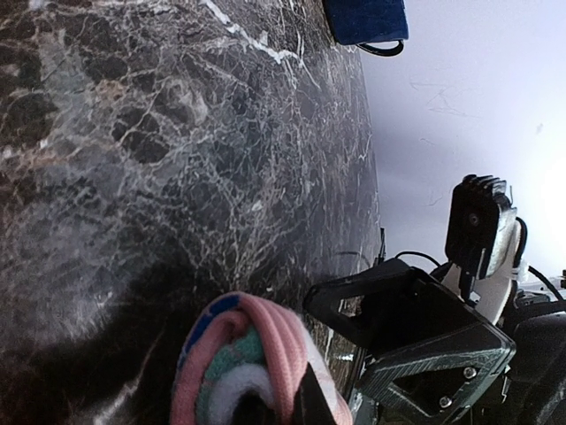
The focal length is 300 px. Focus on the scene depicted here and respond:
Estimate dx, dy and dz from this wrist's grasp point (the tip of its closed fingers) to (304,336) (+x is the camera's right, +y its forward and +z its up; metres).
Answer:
(0.006, -0.010, 0.019)

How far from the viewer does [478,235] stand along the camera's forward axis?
14.0cm

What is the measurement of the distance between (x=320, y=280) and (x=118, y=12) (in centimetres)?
20.1

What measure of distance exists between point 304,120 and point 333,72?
13.2 centimetres

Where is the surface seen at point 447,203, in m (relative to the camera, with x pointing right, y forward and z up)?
(0.391, 0.617, 0.024)

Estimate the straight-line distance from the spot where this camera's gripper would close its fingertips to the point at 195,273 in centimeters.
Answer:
4.5

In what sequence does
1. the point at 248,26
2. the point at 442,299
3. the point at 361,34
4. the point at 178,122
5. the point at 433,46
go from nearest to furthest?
the point at 178,122
the point at 248,26
the point at 442,299
the point at 361,34
the point at 433,46

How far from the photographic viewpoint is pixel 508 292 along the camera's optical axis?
0.476 feet

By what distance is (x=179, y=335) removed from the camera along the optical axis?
0.085m

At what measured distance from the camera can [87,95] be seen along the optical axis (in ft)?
0.191

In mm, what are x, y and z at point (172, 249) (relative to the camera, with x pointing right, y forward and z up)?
(-30, 86, -10)

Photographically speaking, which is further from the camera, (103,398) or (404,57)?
(404,57)

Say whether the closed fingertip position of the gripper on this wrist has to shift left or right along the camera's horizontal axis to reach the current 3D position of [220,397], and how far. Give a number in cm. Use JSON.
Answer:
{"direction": "left", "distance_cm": 1.6}

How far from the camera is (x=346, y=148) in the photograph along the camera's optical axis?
0.317 meters

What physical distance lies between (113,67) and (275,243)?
0.358 feet

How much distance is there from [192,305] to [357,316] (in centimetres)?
14.1

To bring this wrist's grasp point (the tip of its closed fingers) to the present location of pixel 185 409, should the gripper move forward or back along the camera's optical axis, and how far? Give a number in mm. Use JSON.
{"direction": "back", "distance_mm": 26}

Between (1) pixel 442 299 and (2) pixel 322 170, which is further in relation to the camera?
(2) pixel 322 170

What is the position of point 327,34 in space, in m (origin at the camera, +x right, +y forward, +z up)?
(0.055, 0.280, 0.189)

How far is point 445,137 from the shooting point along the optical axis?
569 millimetres

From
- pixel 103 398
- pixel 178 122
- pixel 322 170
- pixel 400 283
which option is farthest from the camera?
pixel 322 170

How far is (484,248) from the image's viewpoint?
0.450 ft

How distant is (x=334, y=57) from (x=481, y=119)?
1.432 ft

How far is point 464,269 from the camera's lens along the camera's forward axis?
153 mm

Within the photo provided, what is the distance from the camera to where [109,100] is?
0.211ft

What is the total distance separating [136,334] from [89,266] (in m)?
0.023
